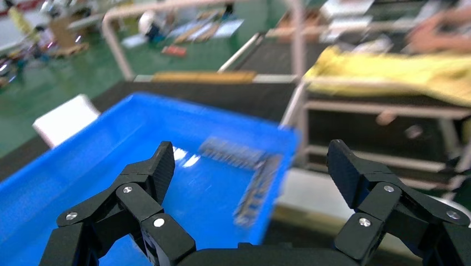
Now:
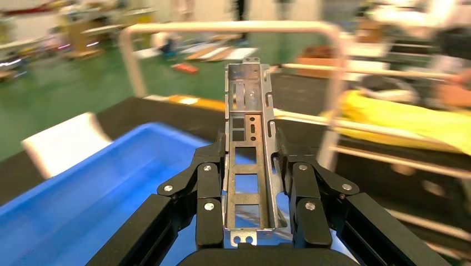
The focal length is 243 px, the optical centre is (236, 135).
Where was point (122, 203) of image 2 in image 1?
[120, 160]
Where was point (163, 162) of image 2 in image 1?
[150, 126]
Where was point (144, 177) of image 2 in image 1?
[136, 139]
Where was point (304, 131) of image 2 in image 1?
[275, 88]
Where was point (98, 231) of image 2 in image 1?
[103, 181]
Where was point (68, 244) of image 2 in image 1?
[82, 192]
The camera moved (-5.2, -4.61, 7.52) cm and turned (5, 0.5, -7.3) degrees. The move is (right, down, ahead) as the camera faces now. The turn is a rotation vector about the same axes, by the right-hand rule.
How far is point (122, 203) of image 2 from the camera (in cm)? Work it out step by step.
In image 1: (120, 160)
Lens distortion: small
With the camera's turn undone = (120, 160) rotated by (-5, -0.5, 7.3) degrees = (113, 166)
Parallax in y = 166 - 203 = -37 px
Pixels from centre = 166 - 135 = 31 px
Depth = (focal length * move down - pixels from centre * move ahead) / parallax = (243 * (-4.61) - 31 * 7.52) / (-37) = (-1120.23 - 233.12) / (-37) = -1353.35 / (-37) = 36.6 cm
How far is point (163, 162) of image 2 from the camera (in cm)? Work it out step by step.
In image 1: (150, 126)
Lens distortion: small
With the camera's turn undone = (150, 126) rotated by (-5, -0.5, 7.3) degrees = (148, 136)
Parallax in y = 136 - 162 = -26 px
Pixels from centre = 136 - 135 = 1 px
Depth = (focal length * move down - pixels from centre * move ahead) / parallax = (243 * (-4.61) - 1 * 7.52) / (-26) = (-1120.23 - 7.52) / (-26) = -1127.75 / (-26) = 43.4 cm
